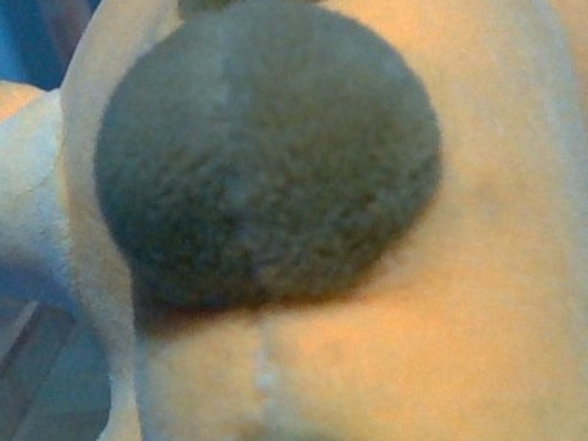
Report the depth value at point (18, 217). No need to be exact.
about 13cm
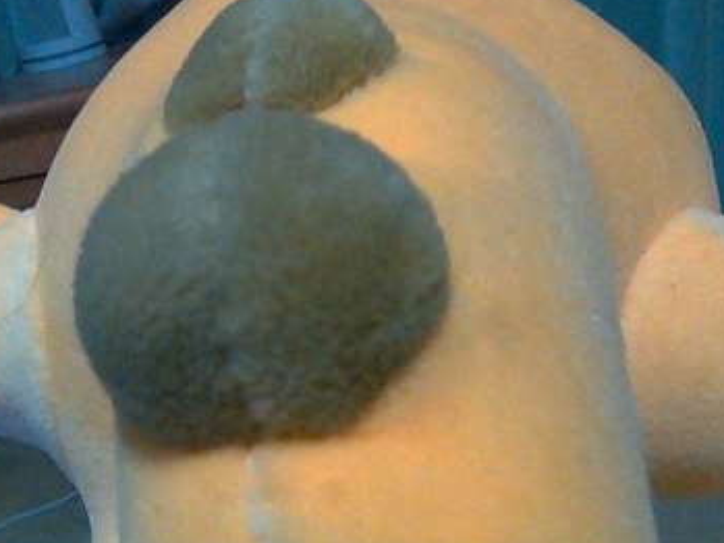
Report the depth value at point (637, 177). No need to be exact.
about 12cm
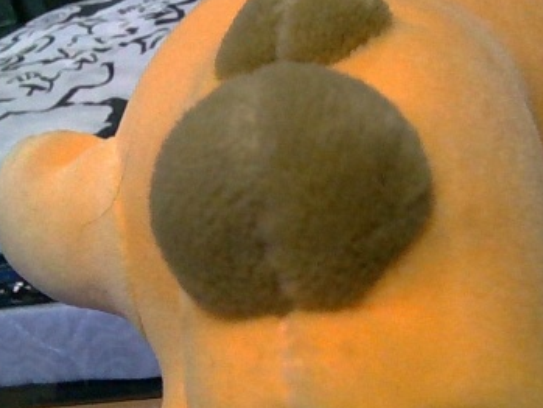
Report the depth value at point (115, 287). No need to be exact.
about 14cm
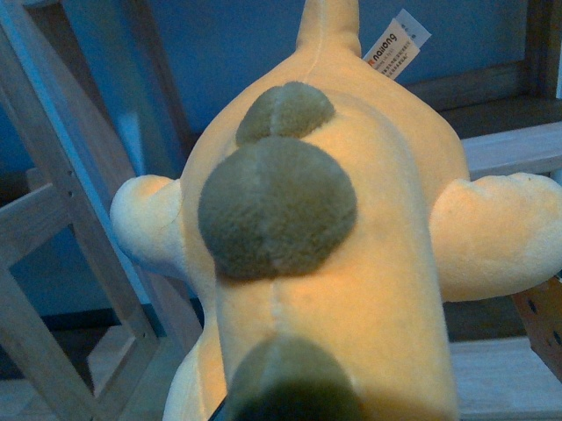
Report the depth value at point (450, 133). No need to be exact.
about 14cm
